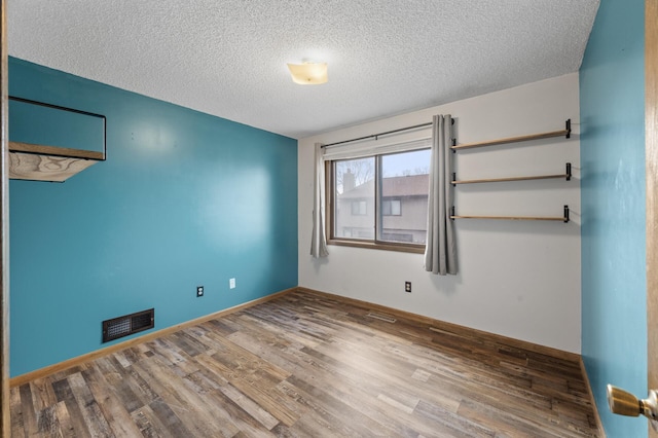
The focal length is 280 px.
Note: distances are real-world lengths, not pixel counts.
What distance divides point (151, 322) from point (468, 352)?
298 centimetres

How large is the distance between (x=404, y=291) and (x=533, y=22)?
261 centimetres

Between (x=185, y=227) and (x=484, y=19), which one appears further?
(x=185, y=227)

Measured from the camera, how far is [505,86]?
253 centimetres

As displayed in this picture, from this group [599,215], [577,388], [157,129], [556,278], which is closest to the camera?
[599,215]

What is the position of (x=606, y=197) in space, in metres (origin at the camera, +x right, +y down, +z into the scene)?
(1.42, -0.11, 1.43)

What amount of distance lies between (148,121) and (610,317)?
145 inches

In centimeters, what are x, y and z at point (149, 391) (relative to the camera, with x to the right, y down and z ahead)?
(-125, 120, 195)

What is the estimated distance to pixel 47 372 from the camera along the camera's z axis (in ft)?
7.04

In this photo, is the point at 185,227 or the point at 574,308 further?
the point at 185,227

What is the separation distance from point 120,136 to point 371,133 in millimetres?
2635

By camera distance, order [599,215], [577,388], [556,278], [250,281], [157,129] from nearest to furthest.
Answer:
[599,215] → [577,388] → [556,278] → [157,129] → [250,281]

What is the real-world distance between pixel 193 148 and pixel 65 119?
1034 mm

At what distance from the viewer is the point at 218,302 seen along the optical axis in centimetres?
330

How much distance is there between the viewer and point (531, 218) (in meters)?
2.34

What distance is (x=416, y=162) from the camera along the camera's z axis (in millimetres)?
3314

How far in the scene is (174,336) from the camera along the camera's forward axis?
279 cm

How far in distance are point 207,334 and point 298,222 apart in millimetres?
2053

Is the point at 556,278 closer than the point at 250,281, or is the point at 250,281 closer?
the point at 556,278

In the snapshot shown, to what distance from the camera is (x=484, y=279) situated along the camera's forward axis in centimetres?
271

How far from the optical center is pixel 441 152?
112 inches

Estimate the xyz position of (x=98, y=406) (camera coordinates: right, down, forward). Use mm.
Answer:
(-1490, 1211, 1802)

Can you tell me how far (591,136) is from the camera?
1.78 meters
